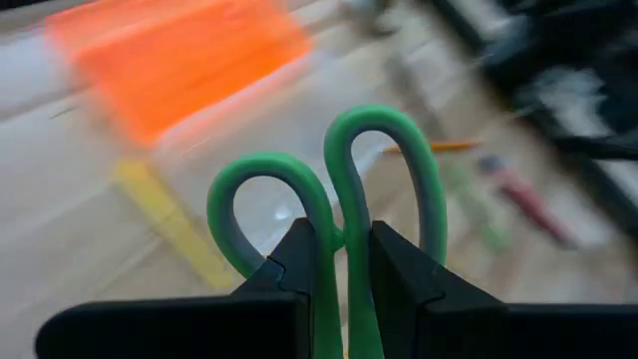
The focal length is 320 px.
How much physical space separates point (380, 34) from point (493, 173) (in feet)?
0.863

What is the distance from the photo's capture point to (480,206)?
16.76 inches

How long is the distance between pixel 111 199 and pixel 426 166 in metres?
0.260

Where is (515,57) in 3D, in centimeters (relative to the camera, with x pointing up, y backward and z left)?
(19.8, -50.5, -30.8)

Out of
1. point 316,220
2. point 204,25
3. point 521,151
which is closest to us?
point 316,220

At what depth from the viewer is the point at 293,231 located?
0.310 ft

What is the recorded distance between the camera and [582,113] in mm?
590

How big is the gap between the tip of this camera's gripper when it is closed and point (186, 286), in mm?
199

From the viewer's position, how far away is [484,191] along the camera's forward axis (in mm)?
440

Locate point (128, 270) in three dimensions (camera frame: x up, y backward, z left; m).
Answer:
(-0.068, -0.246, 0.148)

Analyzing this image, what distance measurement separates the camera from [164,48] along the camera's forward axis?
327 mm

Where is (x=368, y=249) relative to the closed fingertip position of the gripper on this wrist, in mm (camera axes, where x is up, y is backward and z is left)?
(-2, 8, -5)

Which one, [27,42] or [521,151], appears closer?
[27,42]

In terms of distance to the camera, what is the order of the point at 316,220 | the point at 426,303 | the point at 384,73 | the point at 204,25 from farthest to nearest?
the point at 384,73, the point at 204,25, the point at 316,220, the point at 426,303

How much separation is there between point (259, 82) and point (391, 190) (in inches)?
7.63

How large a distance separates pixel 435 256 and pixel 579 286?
0.489m

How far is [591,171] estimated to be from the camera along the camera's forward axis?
21.14 inches

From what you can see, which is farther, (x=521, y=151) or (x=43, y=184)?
(x=521, y=151)

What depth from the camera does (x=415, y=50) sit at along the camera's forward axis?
0.502 m

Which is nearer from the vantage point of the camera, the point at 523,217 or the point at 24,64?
the point at 24,64

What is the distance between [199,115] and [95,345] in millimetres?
306

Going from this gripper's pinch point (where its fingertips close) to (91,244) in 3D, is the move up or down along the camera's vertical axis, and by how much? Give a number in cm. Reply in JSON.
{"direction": "down", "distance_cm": 2.8}

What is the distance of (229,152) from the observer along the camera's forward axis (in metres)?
0.315

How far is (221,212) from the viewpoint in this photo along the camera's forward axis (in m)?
0.101

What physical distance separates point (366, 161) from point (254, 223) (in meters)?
0.154

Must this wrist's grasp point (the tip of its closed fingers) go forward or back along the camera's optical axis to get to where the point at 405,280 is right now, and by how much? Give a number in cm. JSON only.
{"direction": "back", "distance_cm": 4.1}

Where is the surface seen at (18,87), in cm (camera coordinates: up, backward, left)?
(7.9, -26.4, 25.0)
